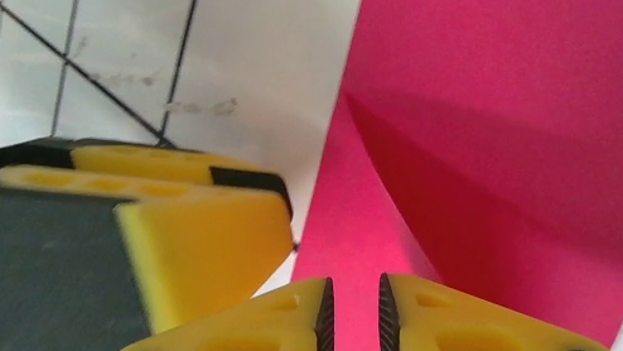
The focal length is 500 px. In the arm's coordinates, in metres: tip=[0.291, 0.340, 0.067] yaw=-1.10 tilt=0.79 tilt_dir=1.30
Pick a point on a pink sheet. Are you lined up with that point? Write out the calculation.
Pink sheet: at (553, 27)
Where the gripper would land if lowered straight down: (473, 248)
Gap right in the image: about 0.023 m
Gap up in the image: about 0.057 m
Image right, in the arm's axes = (cos(yaw), sin(yaw)) = (cos(-1.10), sin(-1.10)) = (0.454, -0.891)
Image up, in the arm's axes = (-sin(yaw), cos(yaw)) = (0.891, 0.454)
Move = gap right * image right + gap up * image up = 0.023 * (0.454, -0.891) + 0.057 * (0.891, 0.454) = (0.061, 0.005) m
Target = tip + move = (0.291, 0.340) + (0.061, 0.005) = (0.352, 0.345) m
Length of the move = sqrt(0.061^2 + 0.005^2) = 0.061 m
Lined up (within 0.02 m)? 0.061 >= 0.02, so no
